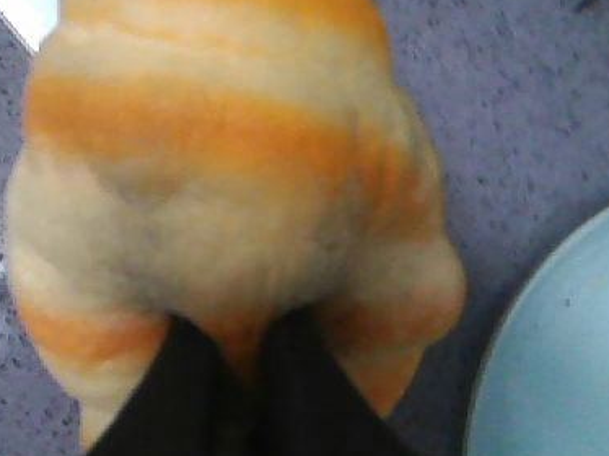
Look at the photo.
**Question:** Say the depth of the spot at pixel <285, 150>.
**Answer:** 10.6cm

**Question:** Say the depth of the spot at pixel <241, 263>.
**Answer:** 10.6cm

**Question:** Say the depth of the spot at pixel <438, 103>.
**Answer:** 29.8cm

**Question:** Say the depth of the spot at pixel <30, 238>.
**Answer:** 10.9cm

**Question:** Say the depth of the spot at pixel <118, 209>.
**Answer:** 10.5cm

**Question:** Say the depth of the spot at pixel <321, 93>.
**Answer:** 11.2cm

